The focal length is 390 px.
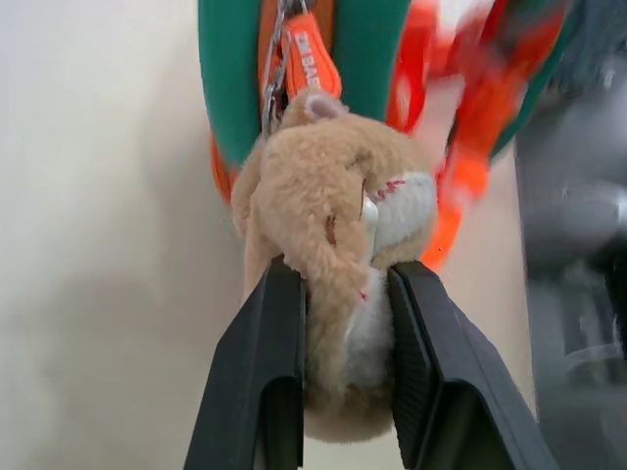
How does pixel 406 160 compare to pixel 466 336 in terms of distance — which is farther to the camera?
pixel 406 160

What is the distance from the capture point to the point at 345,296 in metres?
0.071

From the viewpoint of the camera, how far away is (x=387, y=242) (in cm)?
8.2

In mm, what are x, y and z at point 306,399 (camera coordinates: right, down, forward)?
(-1, 30, 70)

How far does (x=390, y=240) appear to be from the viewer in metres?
0.082

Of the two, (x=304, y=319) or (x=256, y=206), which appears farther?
(x=256, y=206)

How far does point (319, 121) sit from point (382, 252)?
0.118ft

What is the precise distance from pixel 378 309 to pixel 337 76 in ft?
0.277

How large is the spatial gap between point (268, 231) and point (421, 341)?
0.039m

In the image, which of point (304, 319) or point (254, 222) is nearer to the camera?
point (304, 319)

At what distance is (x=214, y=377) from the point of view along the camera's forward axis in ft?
0.201

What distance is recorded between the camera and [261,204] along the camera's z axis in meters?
0.086

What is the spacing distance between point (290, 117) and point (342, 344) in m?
0.065

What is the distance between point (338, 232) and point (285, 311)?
20mm

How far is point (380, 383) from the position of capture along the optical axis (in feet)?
0.238

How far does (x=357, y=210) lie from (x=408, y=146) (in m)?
0.025

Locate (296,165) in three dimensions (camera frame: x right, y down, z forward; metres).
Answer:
(-0.004, -0.015, 0.082)

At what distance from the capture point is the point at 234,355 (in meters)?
0.062

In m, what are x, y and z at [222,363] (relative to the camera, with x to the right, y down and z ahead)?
(-0.015, 0.021, 0.062)

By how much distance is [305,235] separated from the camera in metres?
0.075

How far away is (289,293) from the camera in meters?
0.069
